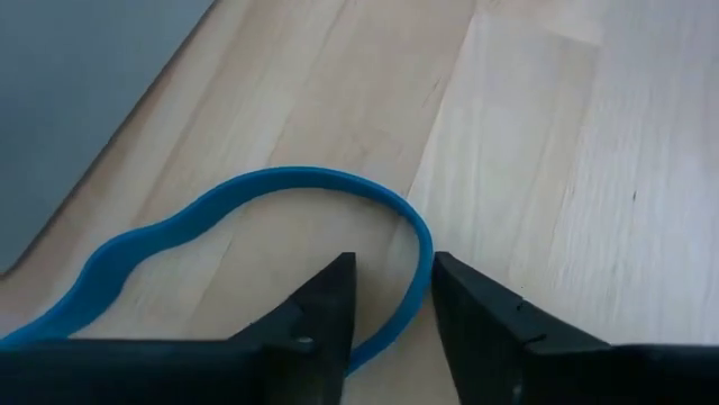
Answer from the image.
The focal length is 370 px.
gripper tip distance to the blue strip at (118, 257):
8.1 centimeters
